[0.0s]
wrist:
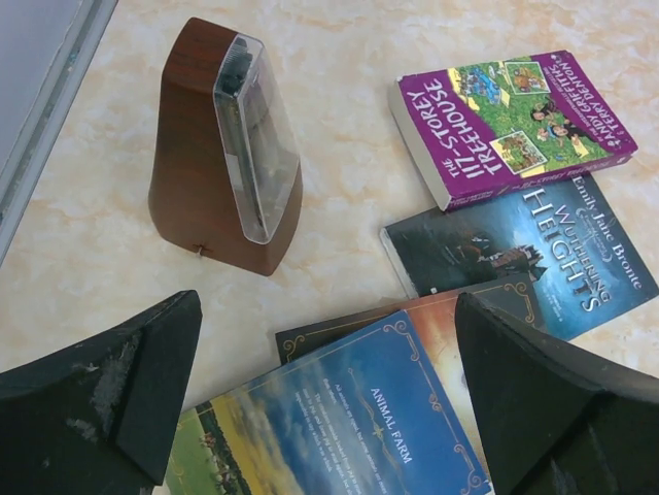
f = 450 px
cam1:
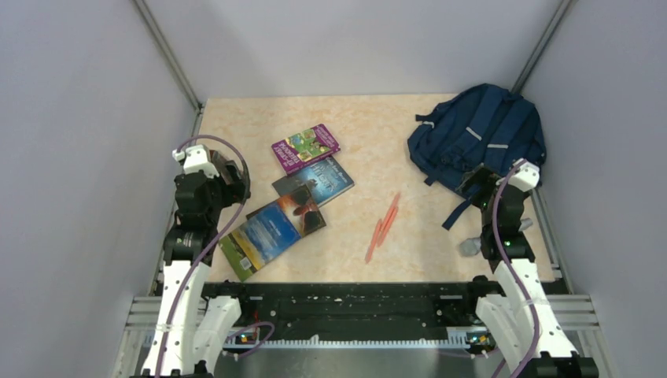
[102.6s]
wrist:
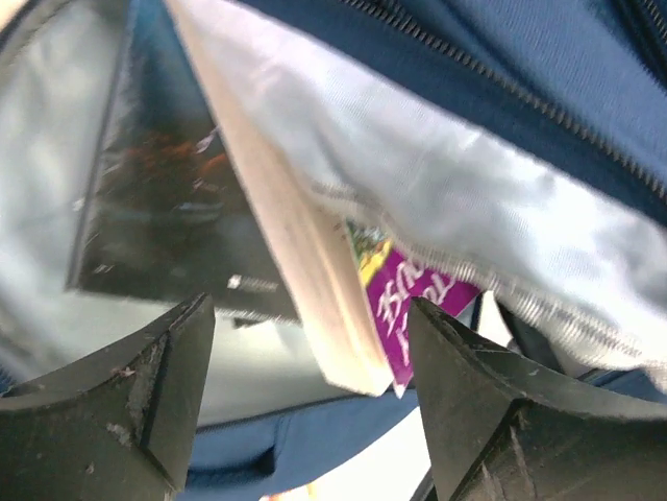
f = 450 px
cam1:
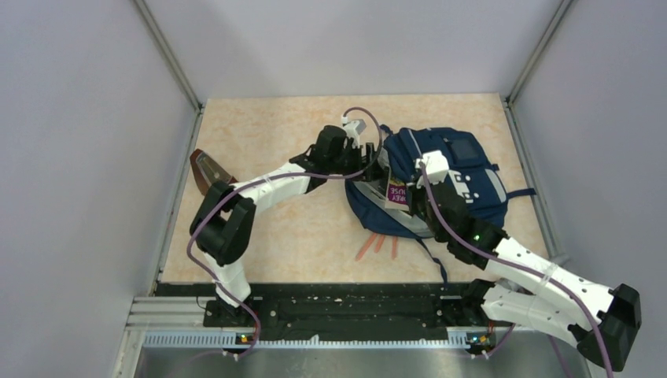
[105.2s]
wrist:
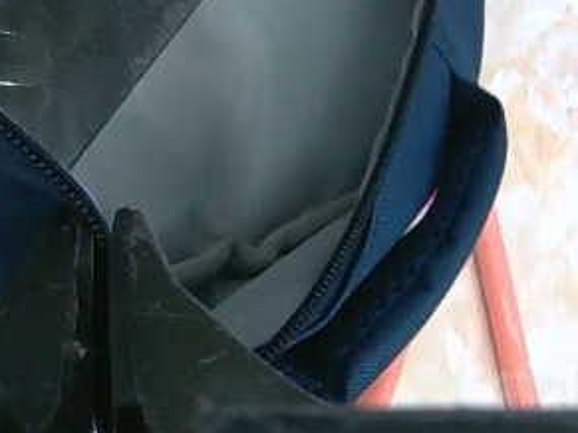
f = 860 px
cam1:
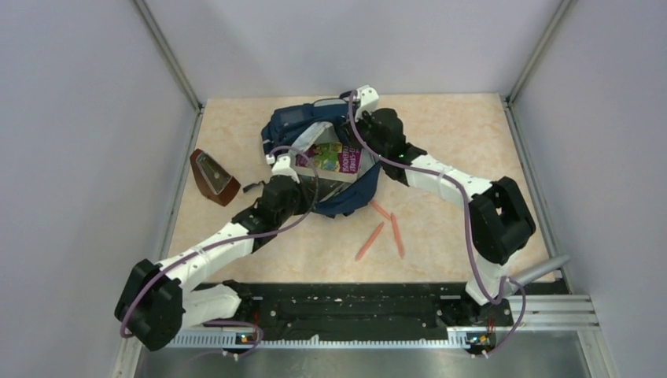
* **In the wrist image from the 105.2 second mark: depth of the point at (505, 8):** 15.5 in
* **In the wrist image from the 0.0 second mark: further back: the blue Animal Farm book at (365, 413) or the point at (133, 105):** The point at (133, 105)
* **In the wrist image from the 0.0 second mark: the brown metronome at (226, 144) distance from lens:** 8.7 in
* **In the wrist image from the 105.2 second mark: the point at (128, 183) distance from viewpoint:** 7.7 in
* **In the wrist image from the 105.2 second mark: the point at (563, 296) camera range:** 16.2 in
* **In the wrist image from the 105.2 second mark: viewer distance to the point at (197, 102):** 8.1 in
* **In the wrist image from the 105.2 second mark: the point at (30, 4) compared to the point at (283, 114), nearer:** The point at (30, 4)
